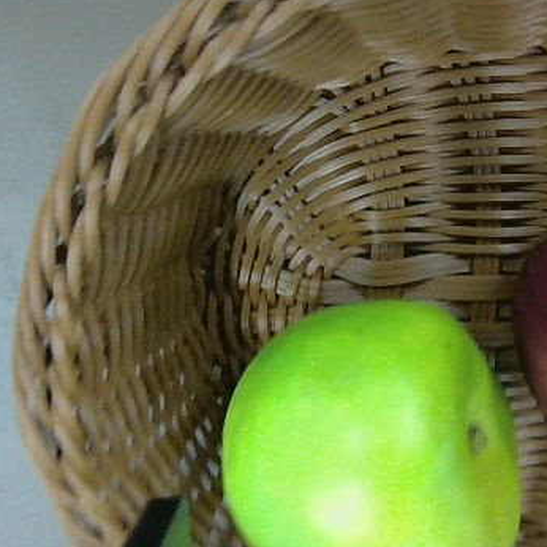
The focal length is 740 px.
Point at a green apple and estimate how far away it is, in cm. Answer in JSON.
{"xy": [410, 478], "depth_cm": 18.0}
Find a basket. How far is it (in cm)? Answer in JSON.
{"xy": [452, 62], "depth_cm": 21.7}
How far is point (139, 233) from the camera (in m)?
0.192
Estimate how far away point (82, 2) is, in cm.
22.5
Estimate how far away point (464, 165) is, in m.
0.227
